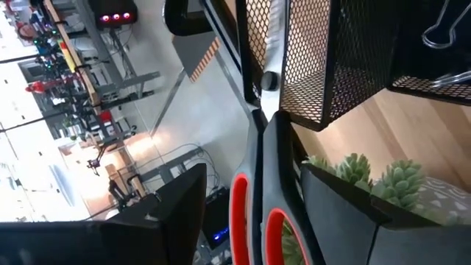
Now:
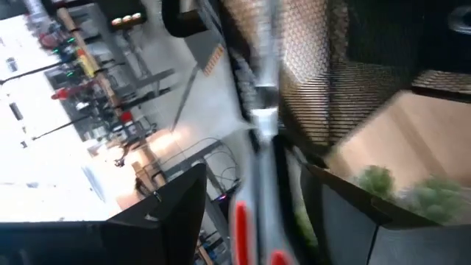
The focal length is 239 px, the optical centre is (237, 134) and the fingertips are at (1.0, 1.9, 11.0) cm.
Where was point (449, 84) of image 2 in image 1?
[415, 85]
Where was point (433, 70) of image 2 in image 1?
[403, 75]
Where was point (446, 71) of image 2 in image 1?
[413, 77]
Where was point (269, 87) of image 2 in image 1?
[276, 73]
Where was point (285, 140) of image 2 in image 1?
[288, 117]
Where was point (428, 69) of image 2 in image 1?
[400, 73]
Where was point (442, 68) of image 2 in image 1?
[413, 74]
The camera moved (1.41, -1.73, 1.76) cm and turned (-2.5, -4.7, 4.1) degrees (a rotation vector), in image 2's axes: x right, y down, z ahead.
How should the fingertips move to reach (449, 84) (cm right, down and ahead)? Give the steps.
Same point in image 1: (415, 85)
Lens distortion: small
Without the rotation = (415, 85) rotated by (2.5, 4.7, -4.1) degrees = (445, 56)
Shift in y = 56 − 84 = -28 px
Pixels from centre = 56 − 134 = -78 px
Depth = (focal length × move down − pixels from centre × move ahead) / shift = (239 × (-1.73) − (-78) × 1.76) / (-28) = (-413.47 − (-137.28)) / (-28) = -276.19 / (-28) = 9.9 cm
Right of the camera ≈ 8.9 cm
Down from the camera ≈ -2.1 cm
From the fingertips = (right, down, depth) − fingertips = (8.9, -2.1, 9.9) − (1.0, 1.9, 11.0) = (7.9, -4.0, -1.1) cm
Between the fingers? no
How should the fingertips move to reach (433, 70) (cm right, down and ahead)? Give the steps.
Same point in image 1: (403, 75)
Lens distortion: small
Without the rotation = (403, 75) rotated by (2.5, 4.7, -4.1) degrees = (431, 46)
Shift in y = 46 − 70 = -24 px
Pixels from centre = 46 − 134 = -88 px
Depth = (focal length × move down − pixels from centre × move ahead) / shift = (239 × (-1.73) − (-88) × 1.76) / (-24) = (-413.47 − (-154.88)) / (-24) = -258.59 / (-24) = 10.8 cm
Right of the camera ≈ 9.0 cm
Down from the camera ≈ -3.0 cm
From the fingertips = (right, down, depth) − fingertips = (9.0, -3.0, 10.8) − (1.0, 1.9, 11.0) = (8.0, -4.9, -0.2) cm
Between the fingers? no
